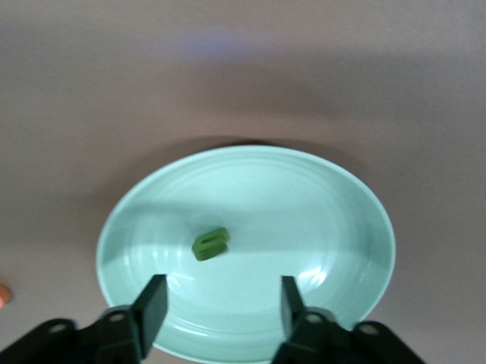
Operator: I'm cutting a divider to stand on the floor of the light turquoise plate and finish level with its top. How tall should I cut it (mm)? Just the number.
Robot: 21
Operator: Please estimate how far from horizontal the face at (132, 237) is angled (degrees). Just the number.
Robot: 39
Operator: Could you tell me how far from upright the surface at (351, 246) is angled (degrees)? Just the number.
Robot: 69
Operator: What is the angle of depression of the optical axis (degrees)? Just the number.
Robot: 61
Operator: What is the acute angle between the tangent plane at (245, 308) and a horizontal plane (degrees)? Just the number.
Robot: 0
